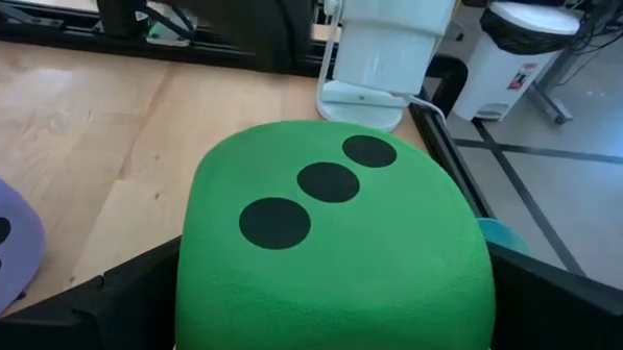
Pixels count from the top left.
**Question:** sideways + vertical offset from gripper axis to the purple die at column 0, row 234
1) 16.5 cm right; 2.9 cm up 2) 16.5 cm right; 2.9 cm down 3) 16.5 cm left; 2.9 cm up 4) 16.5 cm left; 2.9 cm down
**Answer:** 4)

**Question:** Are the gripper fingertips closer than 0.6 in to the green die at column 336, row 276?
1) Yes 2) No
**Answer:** 2)

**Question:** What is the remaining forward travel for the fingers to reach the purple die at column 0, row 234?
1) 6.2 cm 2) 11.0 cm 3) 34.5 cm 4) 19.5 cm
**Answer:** 1)

